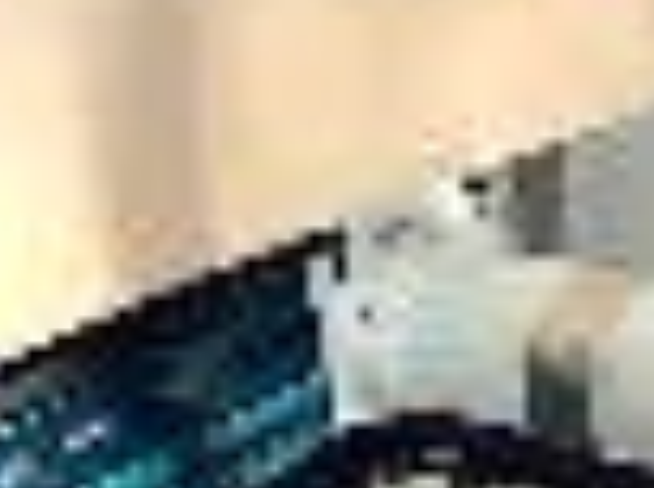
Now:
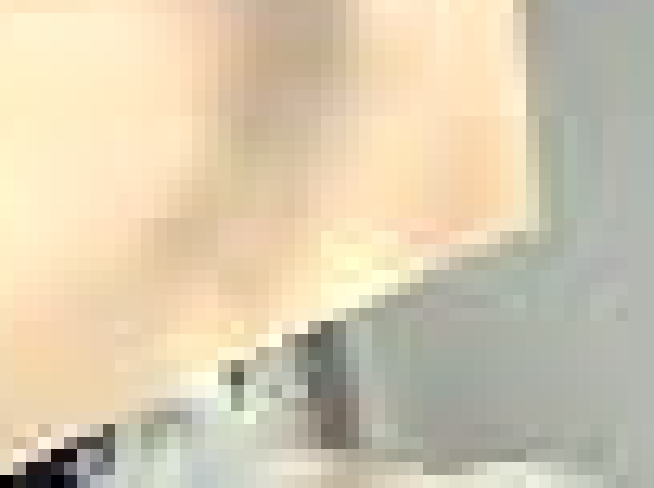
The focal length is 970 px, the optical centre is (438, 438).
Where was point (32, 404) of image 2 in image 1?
[246, 203]
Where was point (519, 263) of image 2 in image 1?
out of view
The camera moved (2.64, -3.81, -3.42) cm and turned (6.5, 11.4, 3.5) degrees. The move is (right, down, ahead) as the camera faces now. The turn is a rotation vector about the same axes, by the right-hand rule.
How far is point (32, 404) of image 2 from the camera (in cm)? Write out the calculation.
Same point in image 1: (246, 203)
Lens distortion: too large to triangulate
Depth by eye ≈ 43.3 cm
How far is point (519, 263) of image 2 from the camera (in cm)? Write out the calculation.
Same point in image 1: out of view, so can't triangulate
Depth by eye ≈ 135.8 cm
